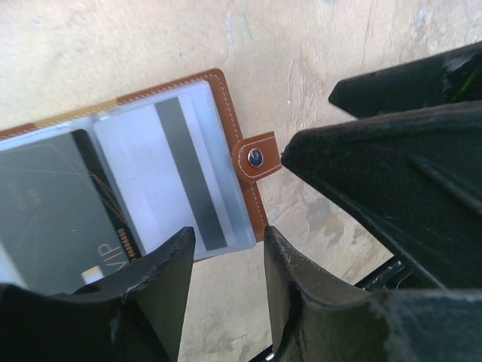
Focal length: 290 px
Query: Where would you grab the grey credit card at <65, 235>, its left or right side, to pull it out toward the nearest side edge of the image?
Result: left
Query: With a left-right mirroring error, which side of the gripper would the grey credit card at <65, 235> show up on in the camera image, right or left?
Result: right
